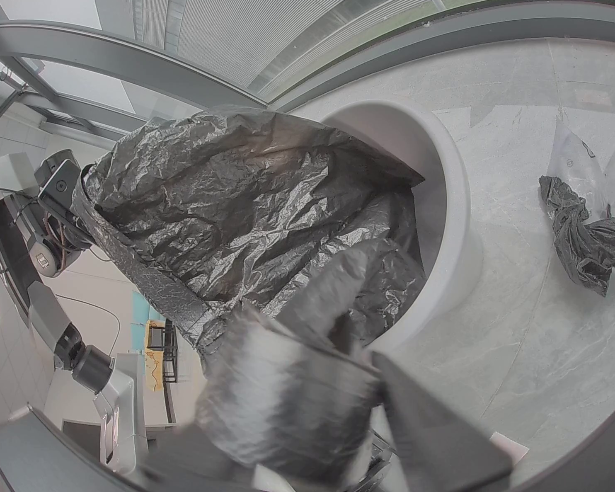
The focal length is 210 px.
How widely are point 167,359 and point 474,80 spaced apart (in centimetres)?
392.0

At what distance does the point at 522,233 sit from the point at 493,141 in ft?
0.508

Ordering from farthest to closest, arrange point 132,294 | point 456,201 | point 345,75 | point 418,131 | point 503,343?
point 132,294, point 345,75, point 503,343, point 418,131, point 456,201

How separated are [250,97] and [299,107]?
1.128 ft

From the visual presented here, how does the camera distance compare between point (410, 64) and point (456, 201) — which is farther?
point (410, 64)

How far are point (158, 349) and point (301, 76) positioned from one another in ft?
10.974

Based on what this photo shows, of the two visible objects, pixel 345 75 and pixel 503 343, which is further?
pixel 345 75

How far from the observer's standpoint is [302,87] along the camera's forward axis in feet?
2.389

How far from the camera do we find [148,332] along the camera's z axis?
102.45 inches

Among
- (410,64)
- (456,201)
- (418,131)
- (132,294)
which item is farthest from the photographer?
(132,294)

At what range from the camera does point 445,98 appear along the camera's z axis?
316mm

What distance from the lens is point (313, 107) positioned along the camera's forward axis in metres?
0.713

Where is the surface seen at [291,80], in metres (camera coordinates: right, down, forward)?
(-0.078, -0.685, 0.759)

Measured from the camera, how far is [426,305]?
0.094 metres

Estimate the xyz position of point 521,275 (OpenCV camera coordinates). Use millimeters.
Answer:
(277, 41, 200)

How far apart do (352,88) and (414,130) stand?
576mm

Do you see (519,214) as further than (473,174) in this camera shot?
No

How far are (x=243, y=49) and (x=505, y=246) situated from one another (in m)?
0.979

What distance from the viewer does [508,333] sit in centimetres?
20.0

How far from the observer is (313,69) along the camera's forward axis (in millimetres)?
652

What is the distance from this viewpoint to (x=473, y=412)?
20.5 centimetres

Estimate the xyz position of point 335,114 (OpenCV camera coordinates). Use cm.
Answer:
(2.5, -12.5, 18.3)

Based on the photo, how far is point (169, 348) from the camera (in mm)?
2621
